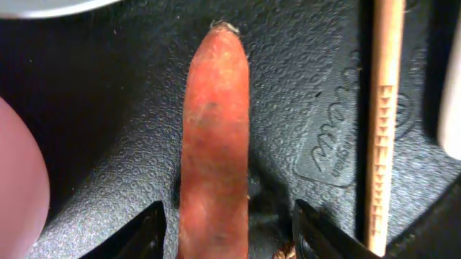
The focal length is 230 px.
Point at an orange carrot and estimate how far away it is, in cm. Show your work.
Position in the image: (213, 207)
Opposite edges: (183, 140), (248, 141)
Span in the image = √((248 - 183)² + (141 - 140)²) = 65 px
Physical span ≈ 2.2 cm
Distance from the camera = focal length · physical span / span in the image = 230 · 2.2 / 65 = 7.8 cm
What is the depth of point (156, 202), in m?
0.09
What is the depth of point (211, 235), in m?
0.08
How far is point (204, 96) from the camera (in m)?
0.07
